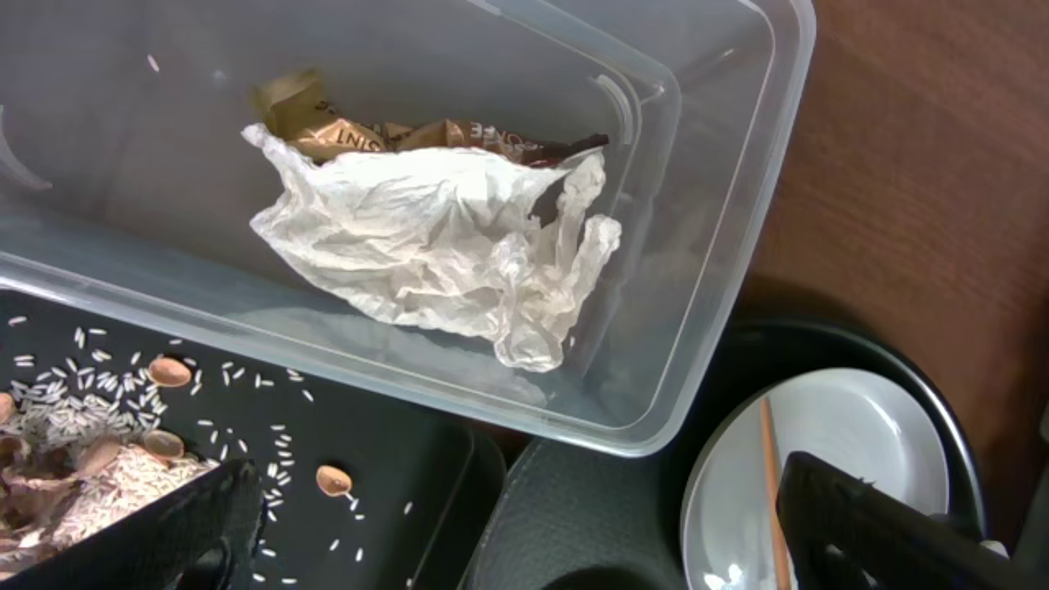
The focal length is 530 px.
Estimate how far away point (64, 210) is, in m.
0.235
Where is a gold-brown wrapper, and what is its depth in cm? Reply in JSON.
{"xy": [394, 135], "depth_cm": 23.8}
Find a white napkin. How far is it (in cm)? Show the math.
Pixel: (443, 246)
Opposite edges: (262, 239), (605, 262)
Span in pixels = √((605 − 262)² + (262 − 239)²) = 344 px
Physical span ≈ 15.8 cm
Distance from the camera = focal length × physical span / span in pixels = 530 × 15.8 / 344 = 24.3 cm
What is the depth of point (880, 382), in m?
0.324
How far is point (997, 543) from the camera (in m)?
0.376
